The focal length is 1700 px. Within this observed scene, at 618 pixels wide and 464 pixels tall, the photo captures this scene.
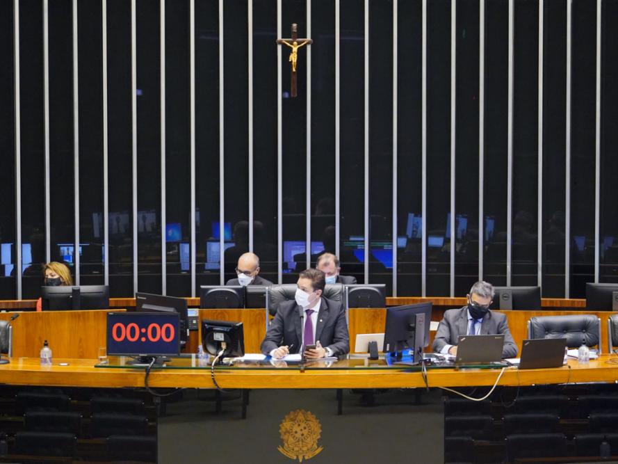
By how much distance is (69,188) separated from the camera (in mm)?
19022

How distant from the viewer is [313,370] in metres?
9.32

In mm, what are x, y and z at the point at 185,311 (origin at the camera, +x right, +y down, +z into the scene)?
(-817, 526, 11271)

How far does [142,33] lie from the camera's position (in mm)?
19087

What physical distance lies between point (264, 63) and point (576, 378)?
1014 cm

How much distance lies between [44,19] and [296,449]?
10.5 meters

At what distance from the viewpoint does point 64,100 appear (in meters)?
19.0

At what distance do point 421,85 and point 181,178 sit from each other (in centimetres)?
291

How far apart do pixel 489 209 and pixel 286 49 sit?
115 inches

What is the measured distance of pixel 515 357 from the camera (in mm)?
10919

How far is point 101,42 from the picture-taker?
19008mm

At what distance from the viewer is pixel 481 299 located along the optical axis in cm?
1130

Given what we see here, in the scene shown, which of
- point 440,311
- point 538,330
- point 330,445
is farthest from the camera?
point 440,311

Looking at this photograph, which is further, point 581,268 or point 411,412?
point 581,268

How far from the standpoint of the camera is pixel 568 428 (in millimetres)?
9833

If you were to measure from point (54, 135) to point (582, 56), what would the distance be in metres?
5.94

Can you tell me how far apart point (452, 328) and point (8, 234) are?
849 centimetres

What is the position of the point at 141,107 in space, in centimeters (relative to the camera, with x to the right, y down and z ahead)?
(-188, -140, 1909)

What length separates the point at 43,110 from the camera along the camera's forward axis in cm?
1893

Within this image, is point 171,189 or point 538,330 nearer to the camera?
point 538,330

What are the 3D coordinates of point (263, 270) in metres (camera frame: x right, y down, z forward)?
(-0.52, 0.44, 19.34)

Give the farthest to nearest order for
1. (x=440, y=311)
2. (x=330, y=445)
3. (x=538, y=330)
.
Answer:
(x=440, y=311), (x=538, y=330), (x=330, y=445)

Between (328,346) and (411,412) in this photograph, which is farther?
(328,346)
